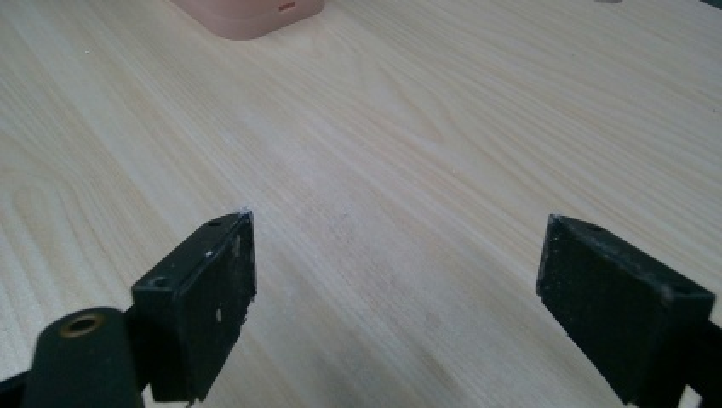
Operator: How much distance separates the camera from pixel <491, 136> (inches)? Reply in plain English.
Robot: It's 7.7 inches away.
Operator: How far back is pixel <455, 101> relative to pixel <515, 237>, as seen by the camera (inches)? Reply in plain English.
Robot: Looks like 1.9 inches.
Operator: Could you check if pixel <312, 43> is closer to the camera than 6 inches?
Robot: no
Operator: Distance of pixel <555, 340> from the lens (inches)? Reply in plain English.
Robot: It's about 5.4 inches away.
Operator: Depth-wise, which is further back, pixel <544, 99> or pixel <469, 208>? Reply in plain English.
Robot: Pixel <544, 99>, by depth.
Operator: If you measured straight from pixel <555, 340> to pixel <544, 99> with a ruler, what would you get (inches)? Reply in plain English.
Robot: It comes to 5.6 inches.
